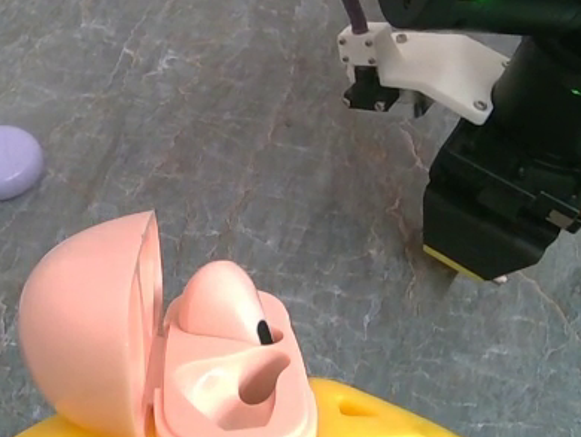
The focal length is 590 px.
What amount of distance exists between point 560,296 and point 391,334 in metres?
0.106

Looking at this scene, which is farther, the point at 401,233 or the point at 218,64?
the point at 218,64

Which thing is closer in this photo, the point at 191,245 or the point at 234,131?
the point at 191,245

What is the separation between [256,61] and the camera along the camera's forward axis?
42.9 centimetres

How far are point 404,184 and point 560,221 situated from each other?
0.430ft

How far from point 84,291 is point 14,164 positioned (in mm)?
281

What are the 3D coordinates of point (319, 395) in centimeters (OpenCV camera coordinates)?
(0.4, 2.4, 8.0)

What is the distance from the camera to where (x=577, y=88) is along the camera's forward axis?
9.15 inches

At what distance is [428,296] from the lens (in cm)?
33.0

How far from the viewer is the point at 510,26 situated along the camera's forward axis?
196 mm

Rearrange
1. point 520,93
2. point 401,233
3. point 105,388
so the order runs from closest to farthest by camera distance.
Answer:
point 105,388, point 520,93, point 401,233

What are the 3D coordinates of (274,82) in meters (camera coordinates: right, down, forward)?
(-0.012, -0.097, 0.418)

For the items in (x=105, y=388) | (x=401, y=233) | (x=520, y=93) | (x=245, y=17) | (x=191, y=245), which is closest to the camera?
(x=105, y=388)

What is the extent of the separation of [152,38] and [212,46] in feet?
0.148

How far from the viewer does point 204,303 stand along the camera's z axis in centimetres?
8.9

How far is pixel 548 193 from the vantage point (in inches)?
10.13

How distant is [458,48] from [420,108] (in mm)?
33

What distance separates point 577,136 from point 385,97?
0.086 meters

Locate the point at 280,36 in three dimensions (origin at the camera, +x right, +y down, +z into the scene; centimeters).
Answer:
(-0.8, -14.1, 45.1)

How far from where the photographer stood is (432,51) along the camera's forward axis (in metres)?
0.278

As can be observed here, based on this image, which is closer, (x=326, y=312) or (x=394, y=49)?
(x=394, y=49)

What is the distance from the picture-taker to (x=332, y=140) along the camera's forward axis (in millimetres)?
391

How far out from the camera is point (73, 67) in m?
0.393
